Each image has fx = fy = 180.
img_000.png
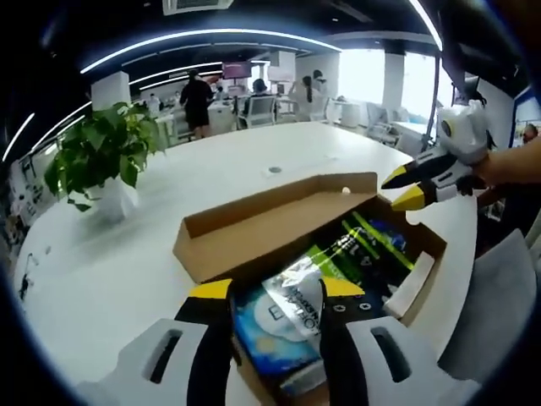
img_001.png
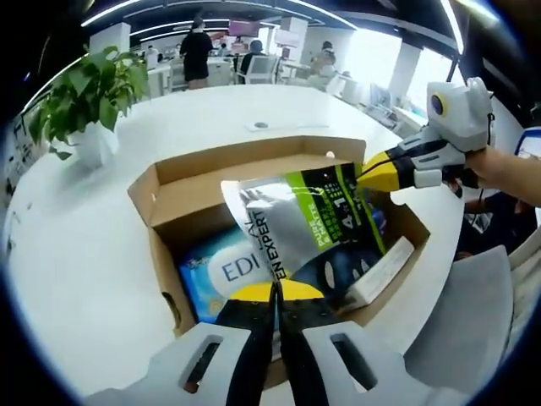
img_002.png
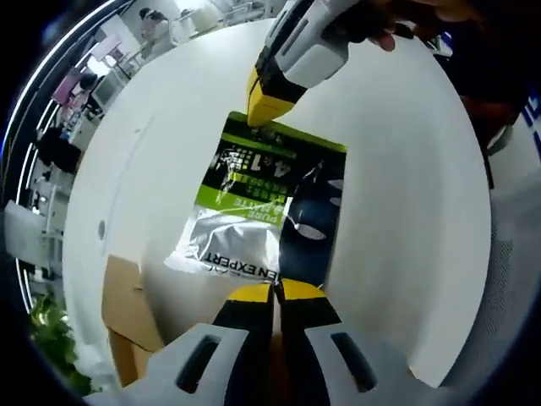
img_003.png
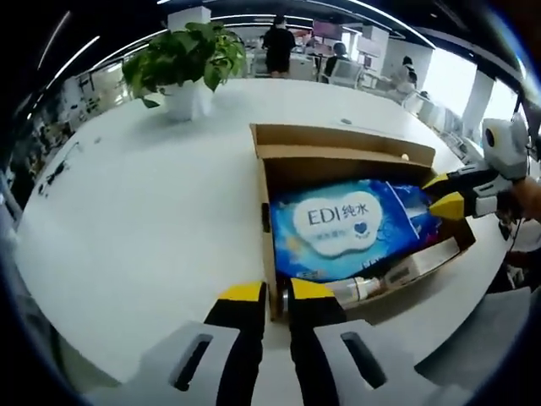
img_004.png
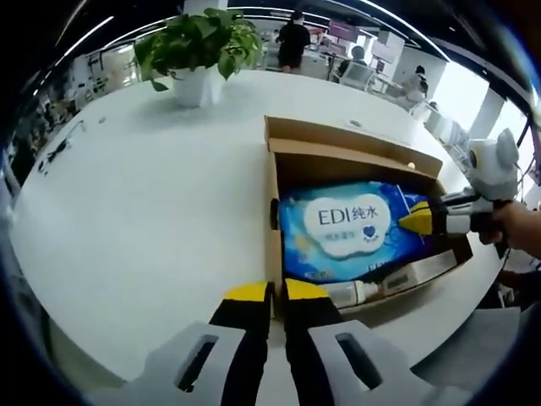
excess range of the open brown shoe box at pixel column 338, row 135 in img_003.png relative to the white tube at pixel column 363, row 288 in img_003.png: 0.18 metres
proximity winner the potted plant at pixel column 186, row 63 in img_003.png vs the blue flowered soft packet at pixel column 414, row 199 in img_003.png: The blue flowered soft packet
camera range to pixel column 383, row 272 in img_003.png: 0.18 metres
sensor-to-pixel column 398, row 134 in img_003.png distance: 0.51 metres
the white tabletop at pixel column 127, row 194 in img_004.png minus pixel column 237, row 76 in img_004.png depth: -0.45 metres
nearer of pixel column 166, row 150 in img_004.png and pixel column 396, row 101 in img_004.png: Pixel column 166, row 150 in img_004.png
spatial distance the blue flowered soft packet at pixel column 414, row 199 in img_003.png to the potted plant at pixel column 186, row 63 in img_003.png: 0.53 metres
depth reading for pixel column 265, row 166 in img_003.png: 0.19 metres
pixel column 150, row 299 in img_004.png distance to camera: 0.14 metres
